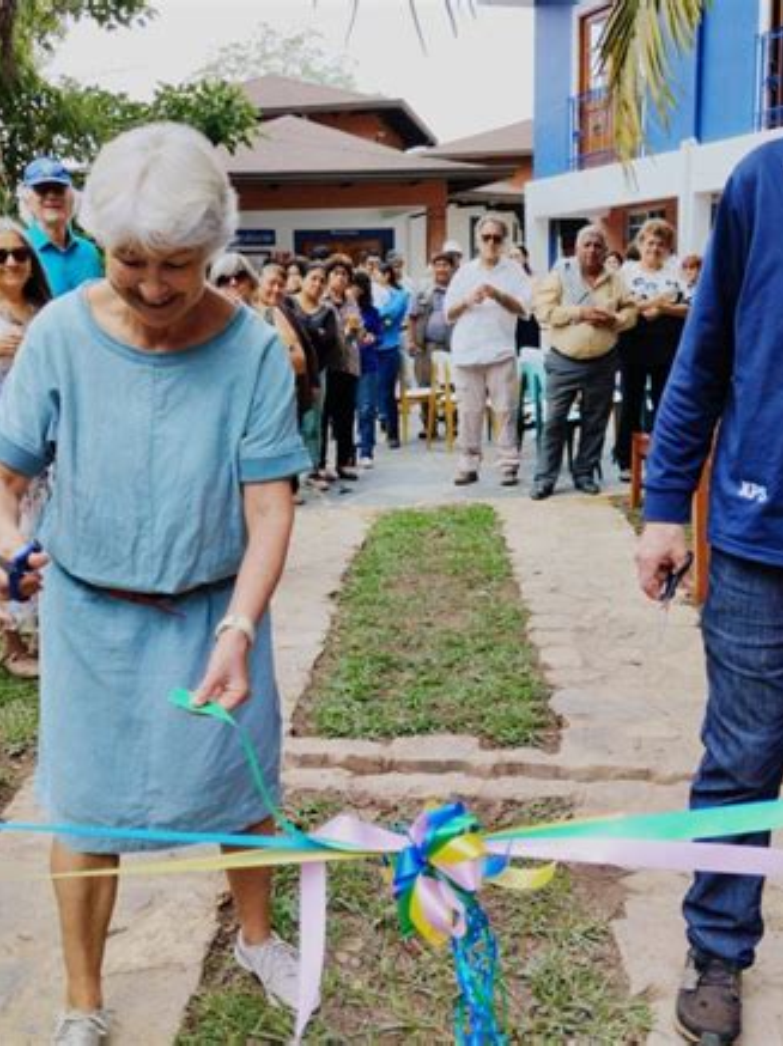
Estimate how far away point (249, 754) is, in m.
2.008
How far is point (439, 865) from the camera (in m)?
1.949
